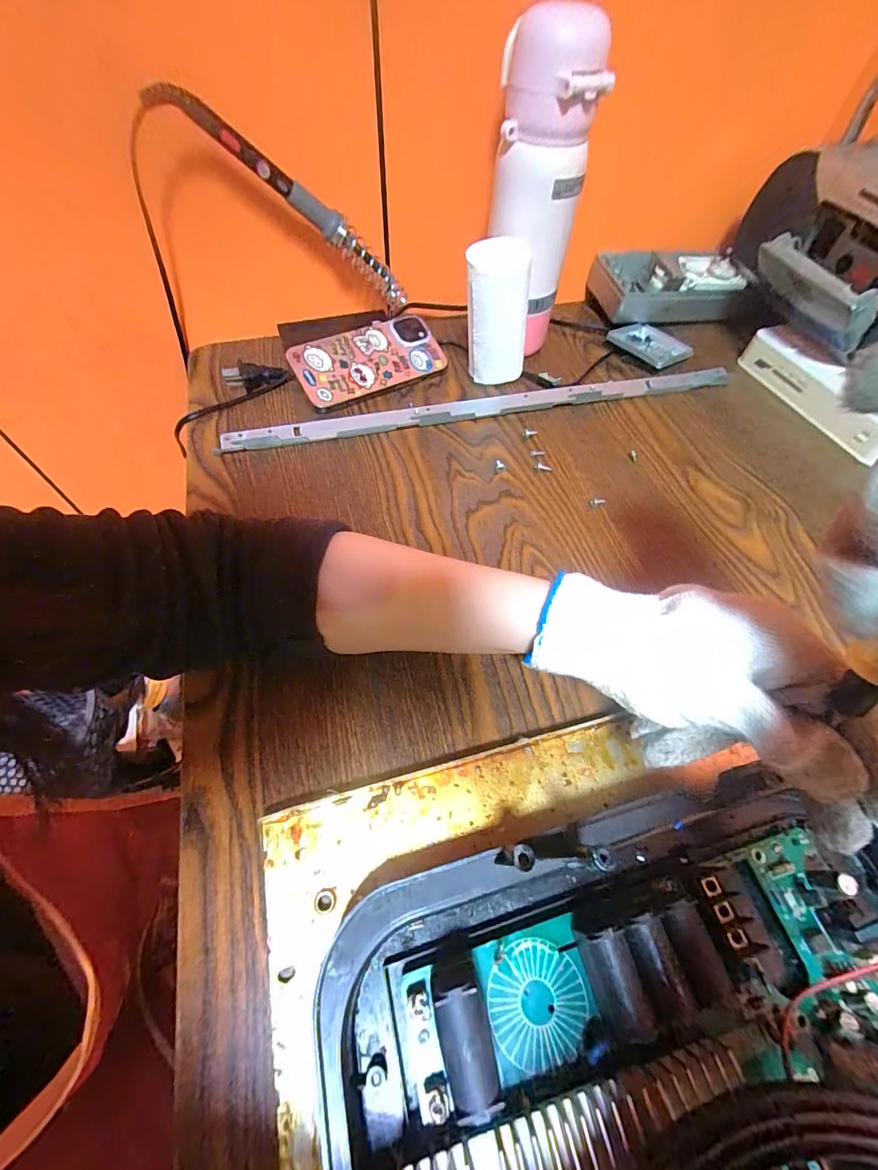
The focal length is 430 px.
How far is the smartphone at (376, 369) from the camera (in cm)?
41.2
